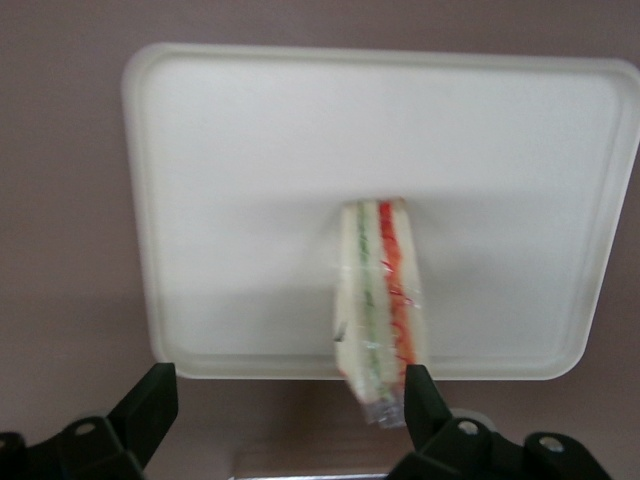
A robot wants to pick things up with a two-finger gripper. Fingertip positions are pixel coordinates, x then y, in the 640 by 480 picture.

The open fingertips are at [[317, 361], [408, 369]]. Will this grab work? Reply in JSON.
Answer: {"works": true}

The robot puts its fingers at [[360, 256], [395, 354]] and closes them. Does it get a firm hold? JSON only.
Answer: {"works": false, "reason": "finger_hits_object"}

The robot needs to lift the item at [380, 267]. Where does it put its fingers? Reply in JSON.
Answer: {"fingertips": [[321, 308], [436, 306]]}

